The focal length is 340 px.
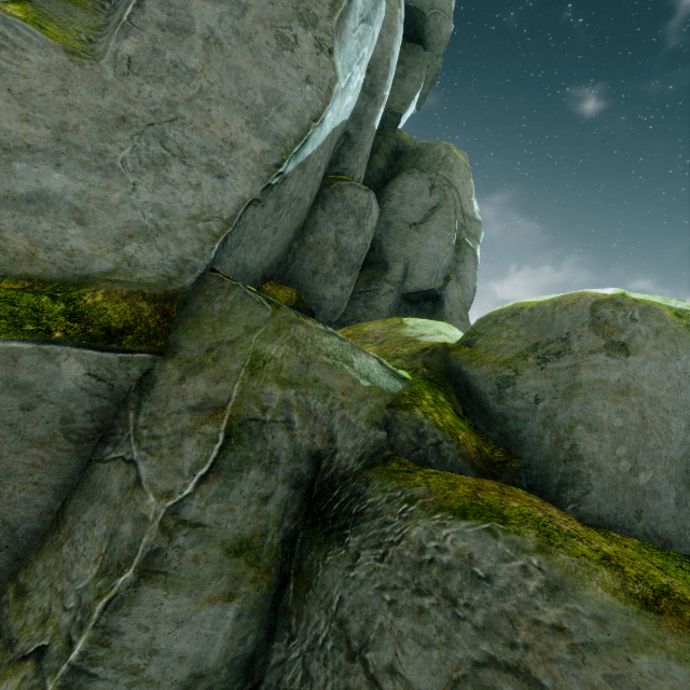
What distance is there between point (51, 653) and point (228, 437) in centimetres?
171

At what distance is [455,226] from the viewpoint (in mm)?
10375

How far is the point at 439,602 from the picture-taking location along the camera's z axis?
8.72ft

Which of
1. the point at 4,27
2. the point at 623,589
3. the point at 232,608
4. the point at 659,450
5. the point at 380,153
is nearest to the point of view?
the point at 623,589

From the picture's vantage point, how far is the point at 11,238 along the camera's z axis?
3.63m

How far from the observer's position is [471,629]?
2504 millimetres

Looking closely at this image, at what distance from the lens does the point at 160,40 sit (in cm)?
435

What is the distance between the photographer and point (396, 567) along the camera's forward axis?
2.84 meters

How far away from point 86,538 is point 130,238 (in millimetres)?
3177

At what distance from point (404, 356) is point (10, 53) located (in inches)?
230

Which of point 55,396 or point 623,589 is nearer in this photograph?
point 623,589

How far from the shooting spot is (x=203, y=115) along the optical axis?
4570mm

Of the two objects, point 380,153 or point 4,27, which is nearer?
point 4,27

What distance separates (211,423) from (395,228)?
8.96 metres

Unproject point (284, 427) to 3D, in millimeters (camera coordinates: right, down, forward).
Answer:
(-562, 761, 3182)

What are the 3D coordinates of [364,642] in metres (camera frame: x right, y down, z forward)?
(0.16, 2.44, 2.83)

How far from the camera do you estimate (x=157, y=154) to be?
4344mm

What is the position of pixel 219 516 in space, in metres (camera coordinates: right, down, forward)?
(-0.98, 1.34, 2.68)

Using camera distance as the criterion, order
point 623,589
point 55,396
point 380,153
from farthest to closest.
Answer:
point 380,153, point 55,396, point 623,589

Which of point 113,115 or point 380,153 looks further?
point 380,153

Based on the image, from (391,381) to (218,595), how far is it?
2542 millimetres

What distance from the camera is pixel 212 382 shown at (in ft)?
10.3

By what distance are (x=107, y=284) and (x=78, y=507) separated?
2317 millimetres
